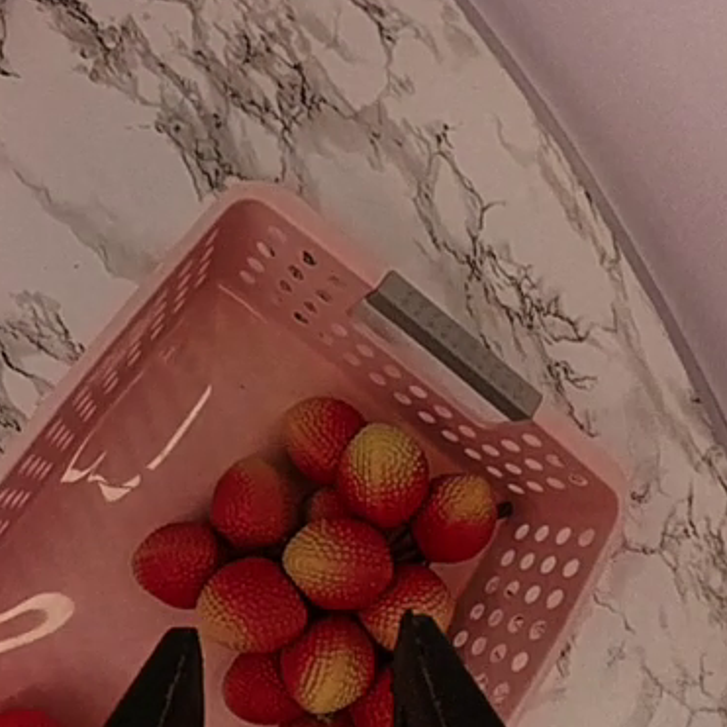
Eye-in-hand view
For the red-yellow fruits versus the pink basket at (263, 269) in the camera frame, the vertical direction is down.
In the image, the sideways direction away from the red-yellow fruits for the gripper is left.
